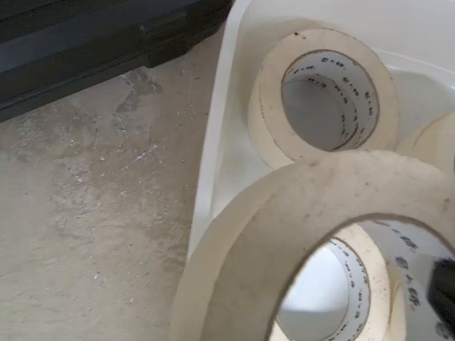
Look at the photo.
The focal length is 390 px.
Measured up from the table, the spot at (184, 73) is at 0.0 cm.
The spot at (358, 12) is 6.3 cm above the table.
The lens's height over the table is 33.1 cm.
